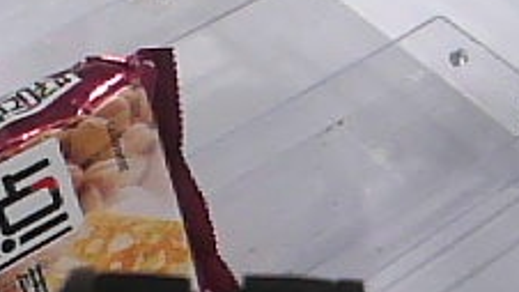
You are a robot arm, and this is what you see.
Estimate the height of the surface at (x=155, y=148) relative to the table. 102 millimetres
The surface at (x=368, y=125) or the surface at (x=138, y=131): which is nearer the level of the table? the surface at (x=368, y=125)
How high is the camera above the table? 378 millimetres
